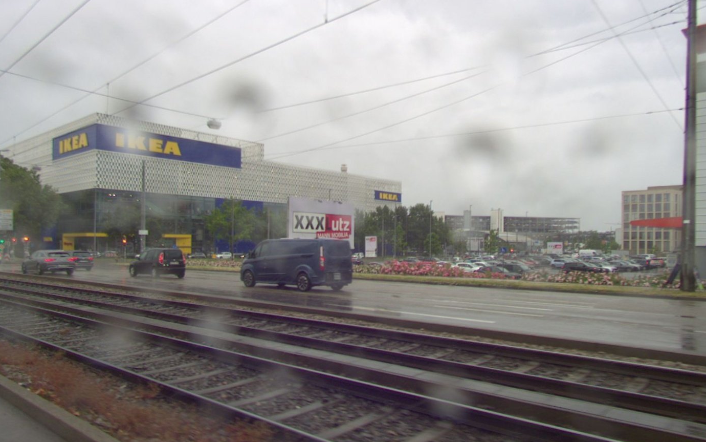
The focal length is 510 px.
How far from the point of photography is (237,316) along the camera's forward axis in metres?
11.9

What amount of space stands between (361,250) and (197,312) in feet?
25.2

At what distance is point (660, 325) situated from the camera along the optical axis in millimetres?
10820

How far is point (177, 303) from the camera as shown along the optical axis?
1378 cm

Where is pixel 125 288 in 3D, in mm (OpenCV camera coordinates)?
(-8517, 2448, 18683)

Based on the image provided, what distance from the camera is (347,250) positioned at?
18394 millimetres

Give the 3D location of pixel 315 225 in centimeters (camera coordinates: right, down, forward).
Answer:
(-334, 40, 4449)

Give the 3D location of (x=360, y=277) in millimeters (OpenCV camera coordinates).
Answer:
(277, 2053, 18932)

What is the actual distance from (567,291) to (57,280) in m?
22.9

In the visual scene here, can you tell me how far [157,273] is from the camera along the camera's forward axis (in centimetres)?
2597

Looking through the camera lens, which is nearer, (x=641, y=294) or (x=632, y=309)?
(x=632, y=309)

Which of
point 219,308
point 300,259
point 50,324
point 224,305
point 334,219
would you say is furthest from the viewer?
point 334,219

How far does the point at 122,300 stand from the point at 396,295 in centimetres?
904

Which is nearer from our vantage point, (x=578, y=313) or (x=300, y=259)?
(x=578, y=313)

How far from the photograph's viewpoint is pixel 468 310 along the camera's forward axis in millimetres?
13280

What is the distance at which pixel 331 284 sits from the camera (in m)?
17.9

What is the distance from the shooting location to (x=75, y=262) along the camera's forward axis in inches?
1110

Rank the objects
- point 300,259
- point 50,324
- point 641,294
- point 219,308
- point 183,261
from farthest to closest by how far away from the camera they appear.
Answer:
point 183,261 → point 641,294 → point 300,259 → point 219,308 → point 50,324

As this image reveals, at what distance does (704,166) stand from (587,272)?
43372mm

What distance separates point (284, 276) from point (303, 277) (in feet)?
3.54

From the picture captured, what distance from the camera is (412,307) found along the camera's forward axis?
1377 centimetres

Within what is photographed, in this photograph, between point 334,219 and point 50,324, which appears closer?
point 50,324

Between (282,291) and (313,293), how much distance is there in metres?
1.45
